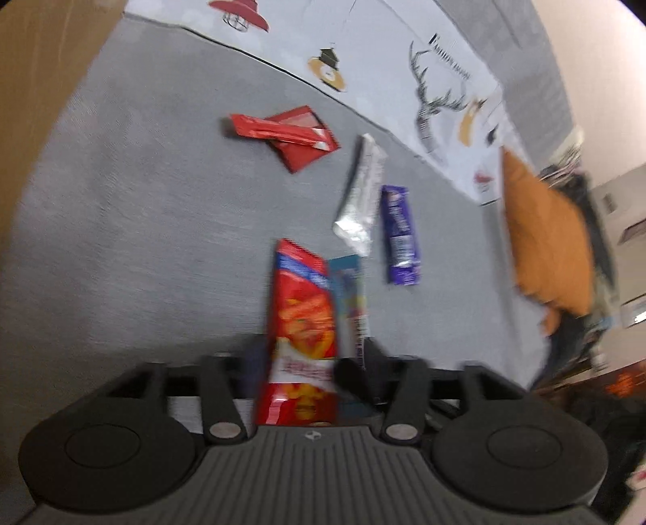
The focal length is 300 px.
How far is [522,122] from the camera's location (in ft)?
2.11

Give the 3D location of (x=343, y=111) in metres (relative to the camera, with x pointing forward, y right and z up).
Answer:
(0.326, 0.031, 0.194)

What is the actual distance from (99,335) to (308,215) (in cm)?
16.8

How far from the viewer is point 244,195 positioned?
192mm

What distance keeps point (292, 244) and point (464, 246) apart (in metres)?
0.36

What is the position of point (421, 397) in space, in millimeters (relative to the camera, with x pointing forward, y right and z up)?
(74, 28, -35)

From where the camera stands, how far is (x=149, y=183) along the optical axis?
14.7 centimetres

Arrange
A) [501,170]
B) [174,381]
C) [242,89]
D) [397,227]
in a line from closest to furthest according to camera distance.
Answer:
[174,381], [242,89], [397,227], [501,170]

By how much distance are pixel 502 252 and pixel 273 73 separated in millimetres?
554

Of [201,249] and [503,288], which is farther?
[503,288]

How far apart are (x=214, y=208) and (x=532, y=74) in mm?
843

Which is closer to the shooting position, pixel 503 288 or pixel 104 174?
pixel 104 174

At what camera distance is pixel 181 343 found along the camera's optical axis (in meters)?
0.14

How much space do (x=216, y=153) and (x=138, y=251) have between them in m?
0.09

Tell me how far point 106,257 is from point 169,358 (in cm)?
5.9

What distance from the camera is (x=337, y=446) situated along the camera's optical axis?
2.12 inches

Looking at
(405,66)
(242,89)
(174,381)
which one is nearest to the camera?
(174,381)

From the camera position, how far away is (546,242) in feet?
2.15

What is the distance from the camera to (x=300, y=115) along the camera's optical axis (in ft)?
0.82

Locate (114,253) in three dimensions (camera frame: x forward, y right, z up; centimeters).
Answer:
(12.4, -10.1, 0.9)

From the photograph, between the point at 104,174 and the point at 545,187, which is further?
the point at 545,187

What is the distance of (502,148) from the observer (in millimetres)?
712

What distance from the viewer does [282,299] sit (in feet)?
0.58
